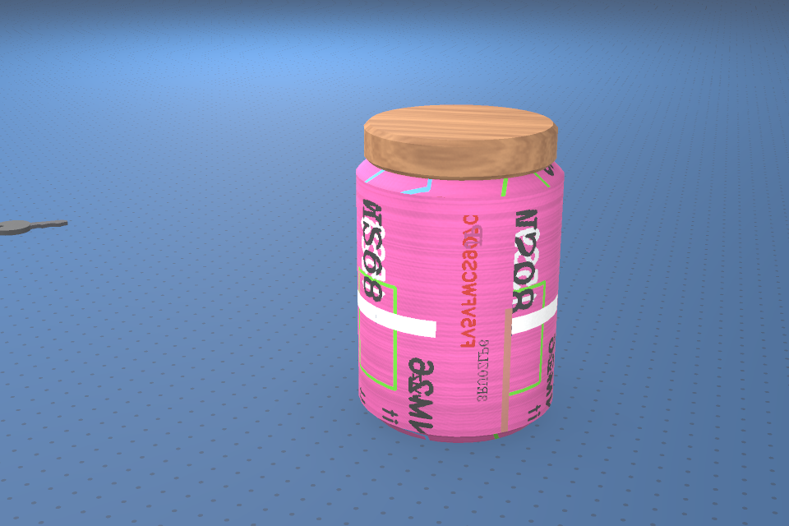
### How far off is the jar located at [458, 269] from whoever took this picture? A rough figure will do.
39cm

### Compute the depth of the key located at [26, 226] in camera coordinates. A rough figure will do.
69cm

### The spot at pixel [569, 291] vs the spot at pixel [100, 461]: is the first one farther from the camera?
yes

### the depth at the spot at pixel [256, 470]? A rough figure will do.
39cm

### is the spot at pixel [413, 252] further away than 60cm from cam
no

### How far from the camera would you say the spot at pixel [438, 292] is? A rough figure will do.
39cm

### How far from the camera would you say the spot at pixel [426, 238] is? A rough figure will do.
38cm

